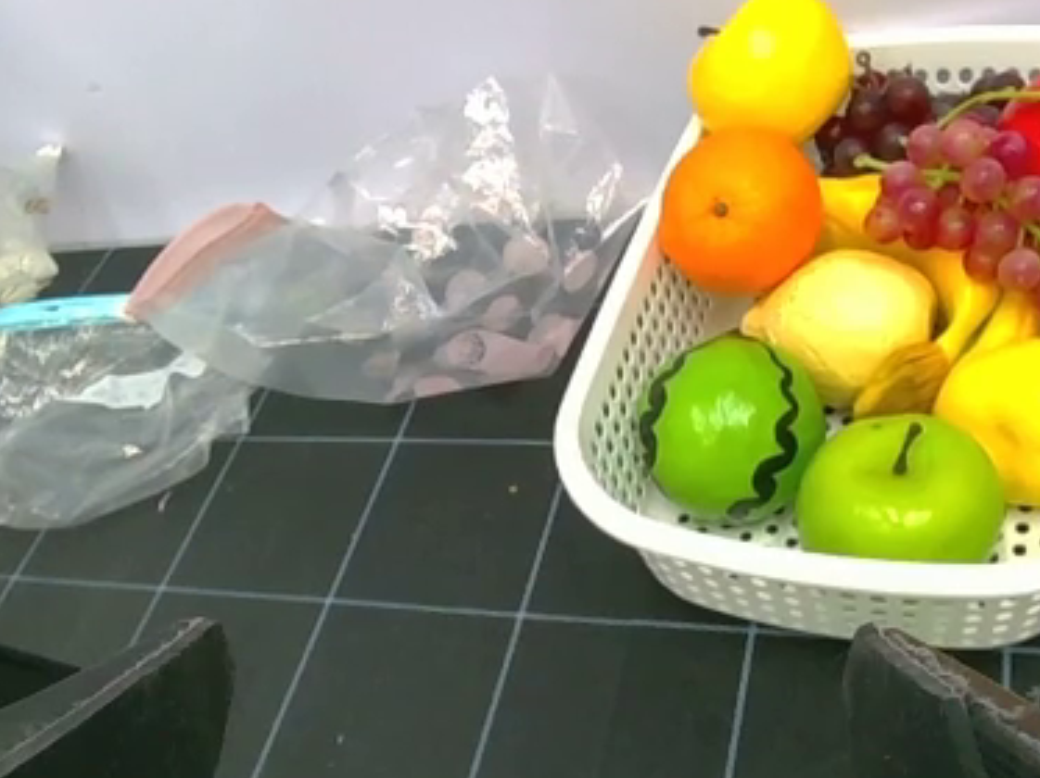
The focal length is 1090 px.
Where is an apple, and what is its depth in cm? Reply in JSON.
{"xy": [902, 487], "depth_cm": 41.3}
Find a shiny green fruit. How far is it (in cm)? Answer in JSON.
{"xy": [729, 412], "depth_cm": 45.2}
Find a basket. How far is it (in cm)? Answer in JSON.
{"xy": [754, 570], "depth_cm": 39.2}
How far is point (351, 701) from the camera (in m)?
0.507
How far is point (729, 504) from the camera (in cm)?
46.6
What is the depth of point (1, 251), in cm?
71.8
